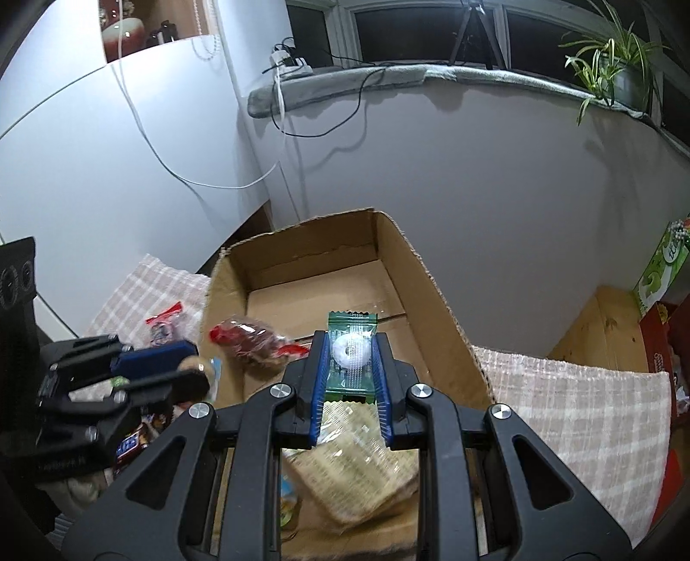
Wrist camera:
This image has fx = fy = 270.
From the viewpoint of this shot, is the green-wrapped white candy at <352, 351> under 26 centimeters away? Yep.
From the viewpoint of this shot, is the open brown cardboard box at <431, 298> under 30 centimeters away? Yep.
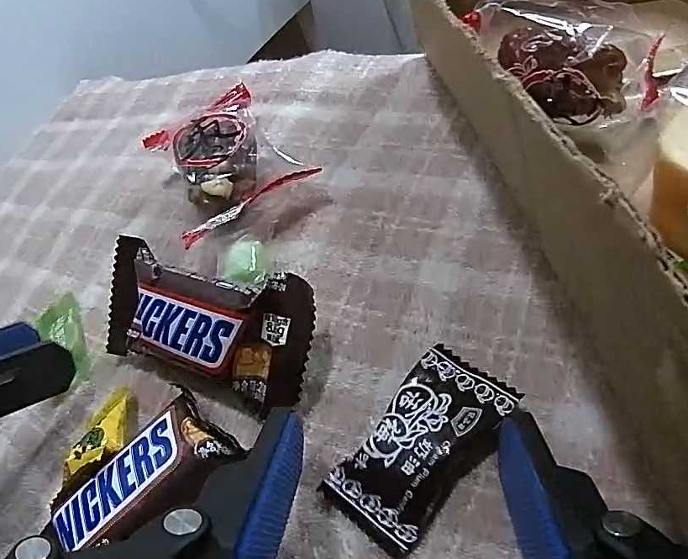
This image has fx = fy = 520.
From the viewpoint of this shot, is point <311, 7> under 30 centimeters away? Nope.
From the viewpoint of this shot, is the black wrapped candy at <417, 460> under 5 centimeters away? Nope.
